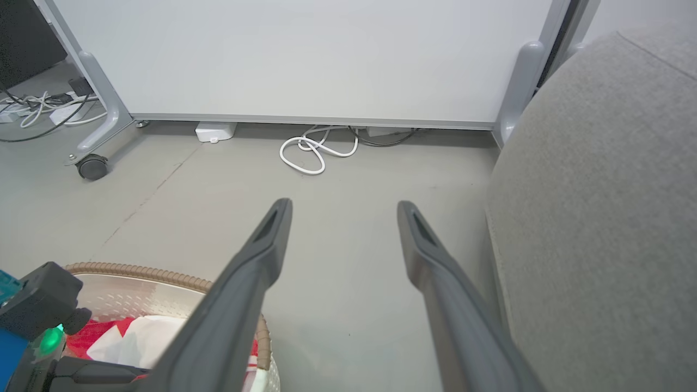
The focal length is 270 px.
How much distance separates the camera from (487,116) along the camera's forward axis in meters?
0.564

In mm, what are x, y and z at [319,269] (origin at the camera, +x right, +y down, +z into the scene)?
(-42, 121, 436)

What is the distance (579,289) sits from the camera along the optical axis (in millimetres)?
160

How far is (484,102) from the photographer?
542mm

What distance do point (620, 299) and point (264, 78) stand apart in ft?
2.081

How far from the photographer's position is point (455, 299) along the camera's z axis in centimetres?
6.5

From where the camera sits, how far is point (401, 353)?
0.344 meters

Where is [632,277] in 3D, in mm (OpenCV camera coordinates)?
(146, 42, 126)

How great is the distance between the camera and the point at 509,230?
0.266 meters

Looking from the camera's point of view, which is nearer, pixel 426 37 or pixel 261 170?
pixel 426 37

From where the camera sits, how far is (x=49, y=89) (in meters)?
1.230

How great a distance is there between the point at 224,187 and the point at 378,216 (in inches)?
13.62

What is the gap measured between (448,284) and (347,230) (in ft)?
1.391

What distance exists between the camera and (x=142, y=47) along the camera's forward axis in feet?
1.873

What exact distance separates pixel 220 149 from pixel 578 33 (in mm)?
786

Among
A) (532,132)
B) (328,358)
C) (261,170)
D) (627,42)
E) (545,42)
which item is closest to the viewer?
(627,42)

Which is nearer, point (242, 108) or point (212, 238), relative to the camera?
point (212, 238)

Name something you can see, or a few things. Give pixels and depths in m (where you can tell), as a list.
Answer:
- white cable (311, 145)
- pale partition panel (305, 55): 0.532 m
- castor (92, 166): 0.622 m
